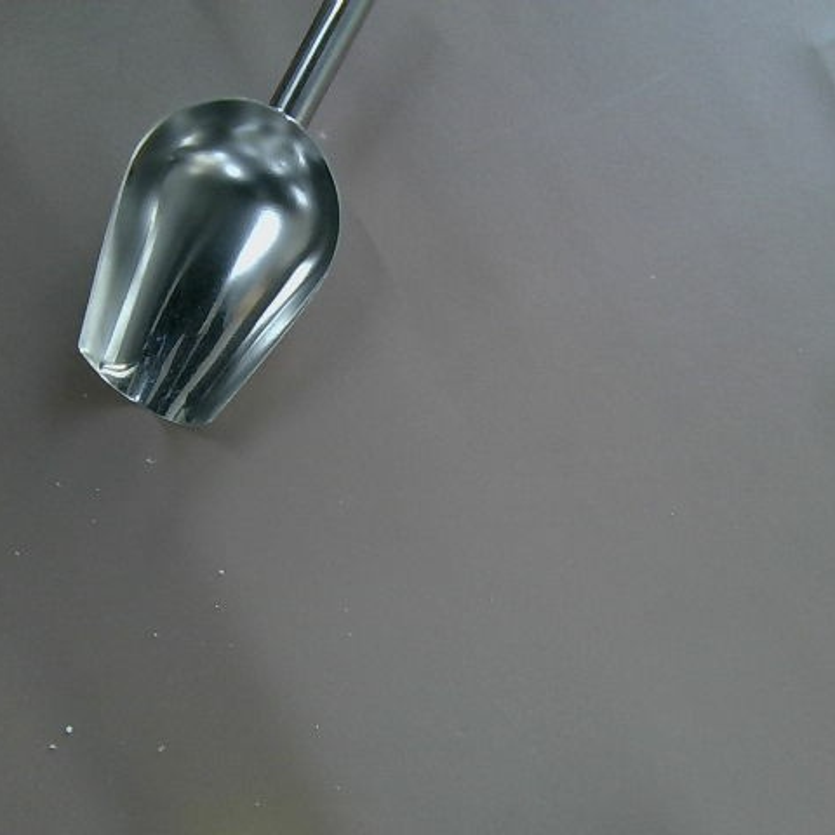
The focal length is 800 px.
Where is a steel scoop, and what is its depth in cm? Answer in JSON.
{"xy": [207, 260], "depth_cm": 35.8}
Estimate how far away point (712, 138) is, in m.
0.396
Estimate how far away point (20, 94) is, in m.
0.383
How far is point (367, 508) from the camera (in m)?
0.387
